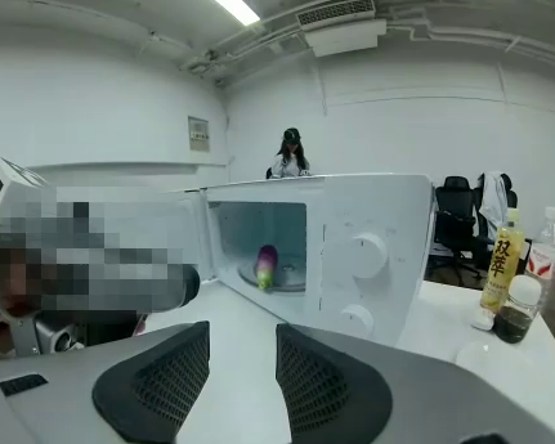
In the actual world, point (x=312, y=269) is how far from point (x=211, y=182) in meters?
3.2 metres.
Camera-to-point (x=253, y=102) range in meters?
3.0 metres.
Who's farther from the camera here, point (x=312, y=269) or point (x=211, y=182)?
Point (x=211, y=182).
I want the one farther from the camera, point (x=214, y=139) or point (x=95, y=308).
Point (x=214, y=139).
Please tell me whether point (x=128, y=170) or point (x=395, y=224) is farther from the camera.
Point (x=128, y=170).
